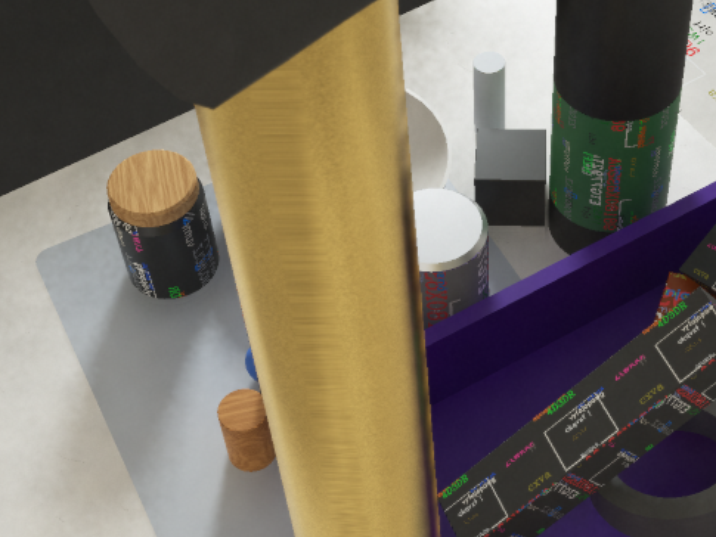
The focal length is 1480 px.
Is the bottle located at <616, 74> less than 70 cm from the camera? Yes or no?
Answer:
No
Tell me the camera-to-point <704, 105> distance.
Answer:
209.4 cm
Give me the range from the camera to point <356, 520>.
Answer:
53.5 cm
